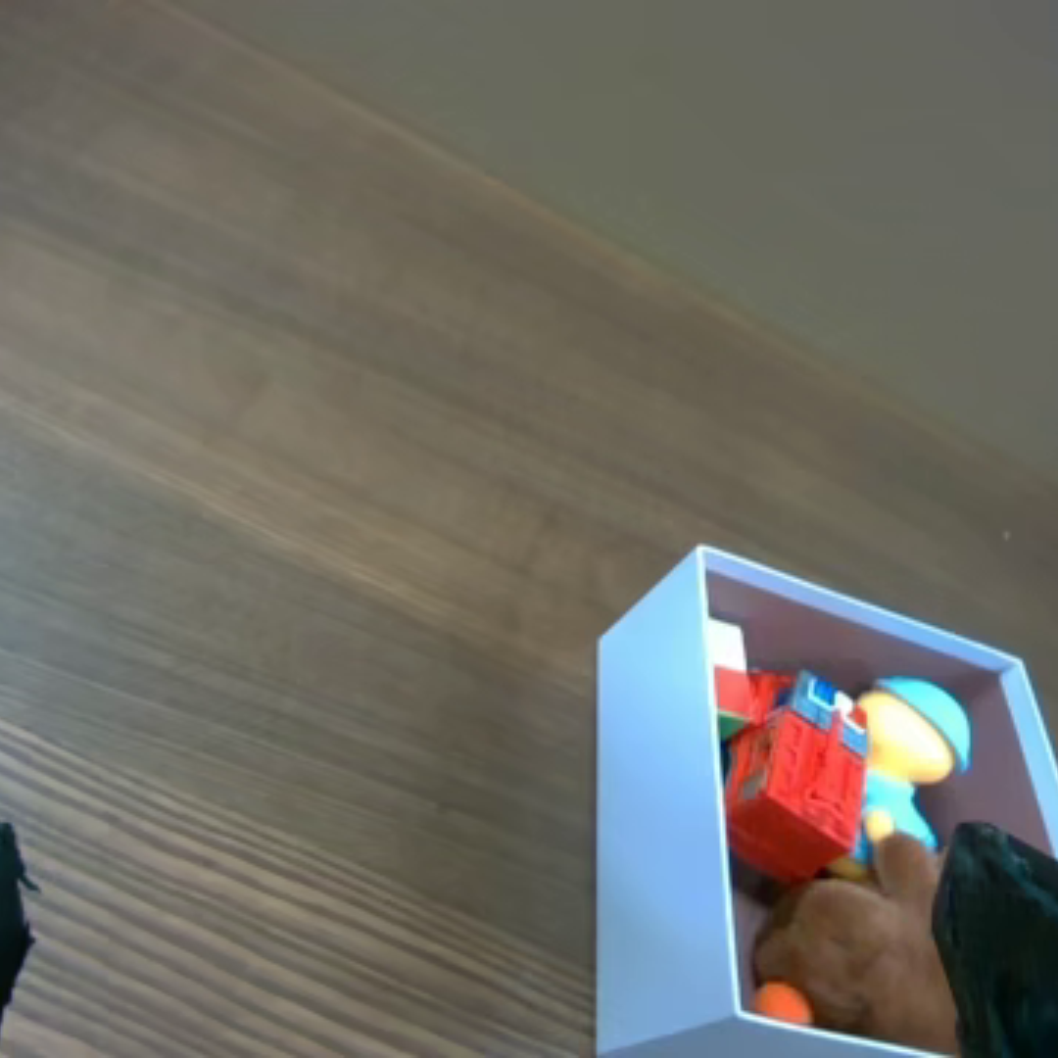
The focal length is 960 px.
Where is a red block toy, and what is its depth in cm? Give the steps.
Position in the image: (794, 780)
Edge pixels: (782, 879), (811, 678)
Span in pixels = sqrt((811 - 782)^2 + (879 - 678)^2) = 203 px
Real span ≈ 8.6 cm
Depth = focal length * real span / span in pixels = 960 * 8.6 / 203 = 40.7 cm
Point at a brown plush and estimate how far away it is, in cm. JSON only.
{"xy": [847, 944], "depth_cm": 36.7}
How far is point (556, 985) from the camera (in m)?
0.372
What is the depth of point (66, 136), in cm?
53.0
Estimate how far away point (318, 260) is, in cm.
55.7
